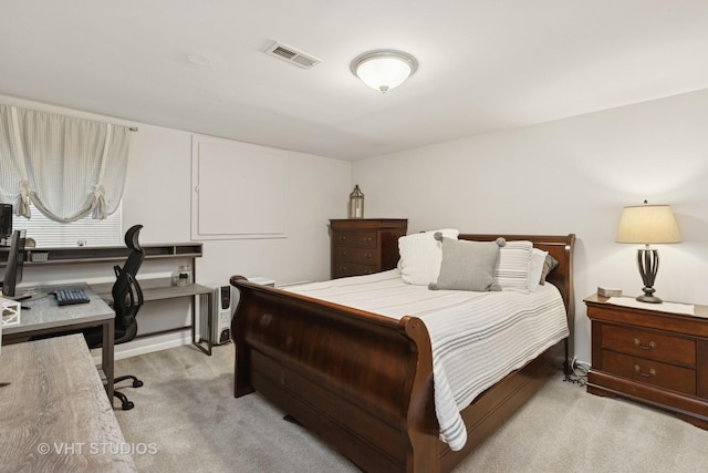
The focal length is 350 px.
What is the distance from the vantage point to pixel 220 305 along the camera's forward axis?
3662 millimetres

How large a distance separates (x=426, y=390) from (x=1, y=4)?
2.59 meters

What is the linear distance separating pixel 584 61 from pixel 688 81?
94 cm

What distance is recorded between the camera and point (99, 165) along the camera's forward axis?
3.10 m

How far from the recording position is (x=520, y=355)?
2152 mm

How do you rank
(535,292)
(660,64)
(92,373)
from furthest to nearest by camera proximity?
(535,292), (660,64), (92,373)

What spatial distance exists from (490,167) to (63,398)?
3.68 meters

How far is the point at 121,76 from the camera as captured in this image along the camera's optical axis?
238 centimetres

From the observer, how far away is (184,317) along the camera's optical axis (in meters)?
3.70

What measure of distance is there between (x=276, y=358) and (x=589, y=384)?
2.33 m

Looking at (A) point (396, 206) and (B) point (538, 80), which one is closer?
(B) point (538, 80)

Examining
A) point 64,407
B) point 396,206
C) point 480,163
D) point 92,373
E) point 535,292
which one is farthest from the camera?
point 396,206

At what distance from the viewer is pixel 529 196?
11.2ft

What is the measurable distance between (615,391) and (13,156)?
4.83 m

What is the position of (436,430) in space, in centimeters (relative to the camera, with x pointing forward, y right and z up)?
(155, 36, -85)

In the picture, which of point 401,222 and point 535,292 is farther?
point 401,222

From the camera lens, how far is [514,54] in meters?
2.05

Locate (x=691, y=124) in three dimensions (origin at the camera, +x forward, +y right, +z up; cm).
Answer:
(259, 249, 82)

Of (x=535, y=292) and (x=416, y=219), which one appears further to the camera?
(x=416, y=219)

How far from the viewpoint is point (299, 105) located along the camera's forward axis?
2912 mm

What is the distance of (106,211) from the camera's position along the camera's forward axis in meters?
3.12

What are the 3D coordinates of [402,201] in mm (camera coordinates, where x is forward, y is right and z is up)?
(4504, 616, 453)

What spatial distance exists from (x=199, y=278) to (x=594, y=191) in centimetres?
389
